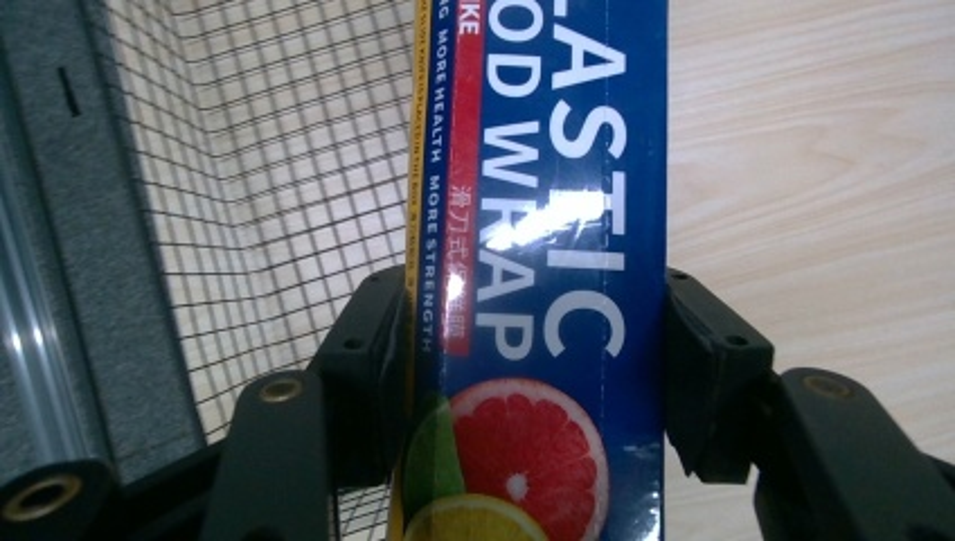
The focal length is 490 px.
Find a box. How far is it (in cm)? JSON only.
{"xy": [532, 463], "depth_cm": 8.0}
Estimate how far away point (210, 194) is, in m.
0.261
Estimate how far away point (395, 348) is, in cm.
8.0
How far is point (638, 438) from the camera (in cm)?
8.3
